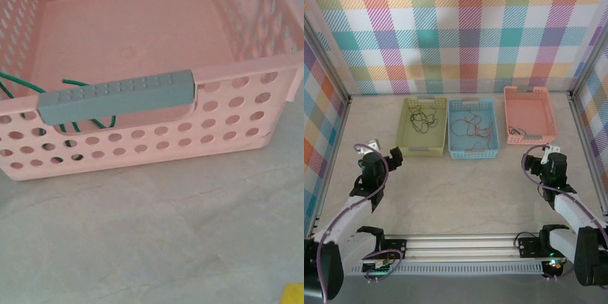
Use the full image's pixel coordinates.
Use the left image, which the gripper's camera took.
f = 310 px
Pointing the fingers straight at the pink basket near 141,147 calls for a shift of 6 millimeters to the right and 2 millimeters up.
Relative to the camera, the pink basket near 141,147 sits at a depth of 208 millimeters.
